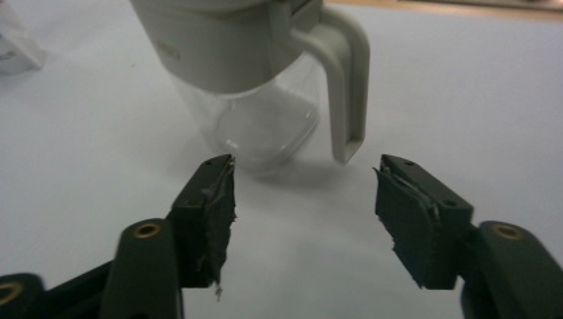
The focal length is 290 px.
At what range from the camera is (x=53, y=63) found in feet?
0.941

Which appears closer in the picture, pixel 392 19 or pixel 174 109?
pixel 174 109

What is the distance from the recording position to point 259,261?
0.156 meters

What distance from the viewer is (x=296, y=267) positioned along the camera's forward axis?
0.500 ft

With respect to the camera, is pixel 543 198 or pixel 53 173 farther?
pixel 53 173

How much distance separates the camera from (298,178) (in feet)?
0.597

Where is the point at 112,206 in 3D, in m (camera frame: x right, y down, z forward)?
(-0.110, 0.031, 0.186)

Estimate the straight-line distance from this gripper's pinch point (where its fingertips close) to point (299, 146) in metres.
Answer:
0.085

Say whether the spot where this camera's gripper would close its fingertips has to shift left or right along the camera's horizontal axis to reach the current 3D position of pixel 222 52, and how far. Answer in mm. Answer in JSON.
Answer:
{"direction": "left", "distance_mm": 32}

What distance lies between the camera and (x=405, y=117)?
0.199 m

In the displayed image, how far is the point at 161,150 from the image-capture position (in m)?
0.208

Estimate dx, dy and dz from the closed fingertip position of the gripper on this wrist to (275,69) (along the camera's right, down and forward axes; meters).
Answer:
(-0.011, -0.046, 0.015)

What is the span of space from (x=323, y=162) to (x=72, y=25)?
13.19 inches

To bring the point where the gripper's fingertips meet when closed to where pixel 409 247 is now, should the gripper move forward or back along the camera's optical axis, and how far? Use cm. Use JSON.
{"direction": "back", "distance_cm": 3.3}

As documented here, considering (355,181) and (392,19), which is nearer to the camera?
(355,181)

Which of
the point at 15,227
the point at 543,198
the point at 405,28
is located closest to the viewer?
the point at 543,198

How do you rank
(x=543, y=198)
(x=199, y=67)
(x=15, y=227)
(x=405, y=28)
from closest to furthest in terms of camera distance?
(x=199, y=67)
(x=543, y=198)
(x=15, y=227)
(x=405, y=28)

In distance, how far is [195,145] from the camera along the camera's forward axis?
20.7cm

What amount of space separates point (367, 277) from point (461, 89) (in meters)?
0.153

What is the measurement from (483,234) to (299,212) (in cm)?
11.2

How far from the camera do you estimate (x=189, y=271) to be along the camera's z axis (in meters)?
0.072

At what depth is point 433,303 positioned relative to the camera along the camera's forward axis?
0.446 ft

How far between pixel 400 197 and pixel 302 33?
0.070 meters

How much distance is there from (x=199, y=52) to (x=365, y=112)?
0.083 metres

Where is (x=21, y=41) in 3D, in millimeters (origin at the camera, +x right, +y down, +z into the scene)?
(-247, -112, 274)

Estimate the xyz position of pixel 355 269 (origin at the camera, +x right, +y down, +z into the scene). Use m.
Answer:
(0.038, 0.057, 0.149)
